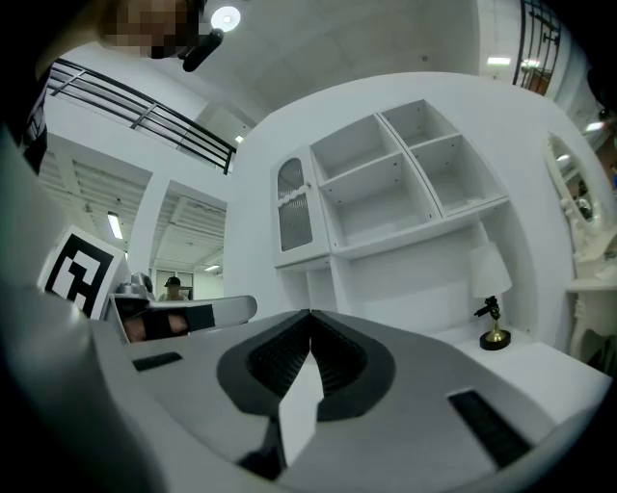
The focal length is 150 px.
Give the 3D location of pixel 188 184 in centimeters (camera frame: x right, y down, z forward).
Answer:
(-145.4, -71.4, 139.9)

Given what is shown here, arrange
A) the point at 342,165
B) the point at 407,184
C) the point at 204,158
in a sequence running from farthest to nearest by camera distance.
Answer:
the point at 204,158
the point at 342,165
the point at 407,184

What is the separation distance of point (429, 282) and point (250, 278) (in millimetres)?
1268

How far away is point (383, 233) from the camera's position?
0.665m

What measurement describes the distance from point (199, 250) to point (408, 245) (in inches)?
200.17

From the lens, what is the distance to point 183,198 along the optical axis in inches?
65.05

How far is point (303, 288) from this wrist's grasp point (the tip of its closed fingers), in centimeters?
70.5

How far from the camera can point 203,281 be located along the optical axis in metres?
6.112

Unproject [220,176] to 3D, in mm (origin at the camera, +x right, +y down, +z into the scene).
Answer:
(-1282, -968, 1820)

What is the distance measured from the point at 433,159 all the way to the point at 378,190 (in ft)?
0.983

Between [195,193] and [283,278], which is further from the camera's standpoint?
[195,193]

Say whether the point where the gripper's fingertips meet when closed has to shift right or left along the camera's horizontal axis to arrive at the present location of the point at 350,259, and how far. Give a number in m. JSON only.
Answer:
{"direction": "right", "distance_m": 0.215}

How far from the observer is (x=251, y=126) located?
9.772ft

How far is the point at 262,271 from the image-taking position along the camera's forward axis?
1141 millimetres

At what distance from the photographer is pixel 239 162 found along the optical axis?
1.984 meters

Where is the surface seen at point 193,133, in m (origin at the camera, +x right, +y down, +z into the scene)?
(-2.008, -1.918, 1.771)

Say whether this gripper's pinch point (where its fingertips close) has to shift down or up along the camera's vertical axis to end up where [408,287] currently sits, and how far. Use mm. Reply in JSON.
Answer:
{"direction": "down", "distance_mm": 145}

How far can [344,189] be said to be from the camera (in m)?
0.664

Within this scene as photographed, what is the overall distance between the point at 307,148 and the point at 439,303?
0.992 meters

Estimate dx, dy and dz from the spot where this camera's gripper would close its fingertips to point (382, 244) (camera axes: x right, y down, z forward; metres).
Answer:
(0.273, -0.050, 0.389)

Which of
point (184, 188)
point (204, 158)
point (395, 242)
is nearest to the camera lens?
point (395, 242)

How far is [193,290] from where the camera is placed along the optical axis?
5.629 m

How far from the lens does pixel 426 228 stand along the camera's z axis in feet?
1.257

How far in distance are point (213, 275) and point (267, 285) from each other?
23.747 feet

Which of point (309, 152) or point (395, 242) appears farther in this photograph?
point (309, 152)

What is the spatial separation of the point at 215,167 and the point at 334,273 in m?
2.743

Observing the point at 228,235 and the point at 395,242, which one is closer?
the point at 395,242
